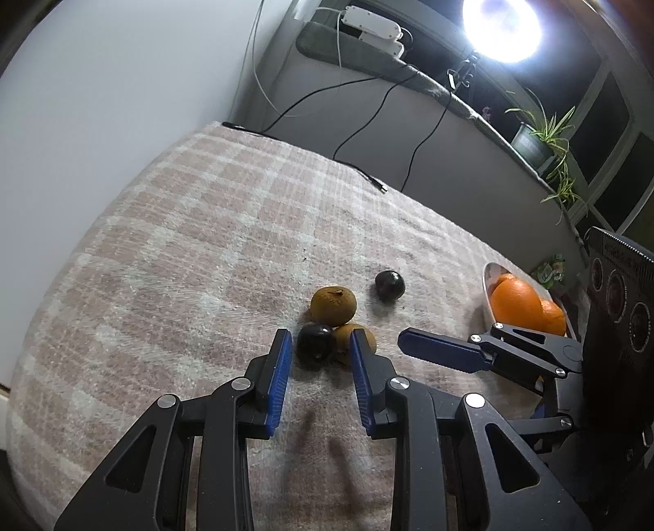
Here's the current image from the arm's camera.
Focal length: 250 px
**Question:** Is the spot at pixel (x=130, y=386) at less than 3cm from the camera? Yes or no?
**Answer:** No.

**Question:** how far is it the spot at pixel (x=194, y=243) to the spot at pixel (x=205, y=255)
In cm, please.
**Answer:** 1.3

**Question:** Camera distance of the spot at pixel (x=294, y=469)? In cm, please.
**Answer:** 9.3

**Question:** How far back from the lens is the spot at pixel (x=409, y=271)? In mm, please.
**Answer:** 231

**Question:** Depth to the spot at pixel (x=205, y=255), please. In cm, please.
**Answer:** 14.9

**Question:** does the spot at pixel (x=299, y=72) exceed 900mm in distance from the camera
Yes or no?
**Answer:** No.

